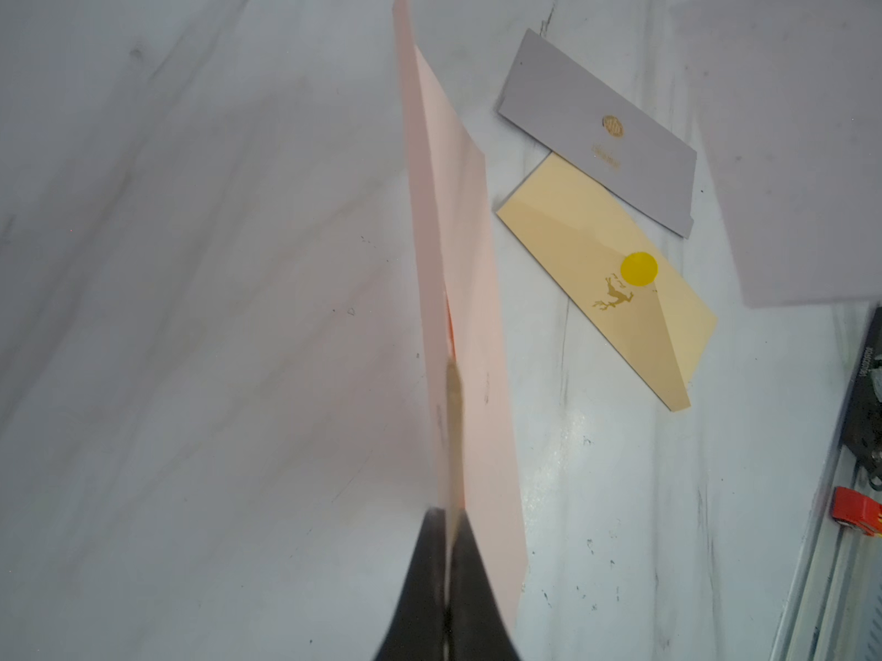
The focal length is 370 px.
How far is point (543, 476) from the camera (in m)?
0.268
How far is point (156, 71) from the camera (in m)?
0.236
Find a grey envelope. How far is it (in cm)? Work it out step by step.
Location: (601, 131)
Endpoints: (510, 68), (691, 201)
Size in pixels = √((691 − 510)² + (201 − 68)²) = 225 px
Actual size ≈ 22.3 cm
Depth = focal length × actual size / size in pixels = 370 × 22.3 / 225 = 36.7 cm
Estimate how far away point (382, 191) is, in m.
0.271
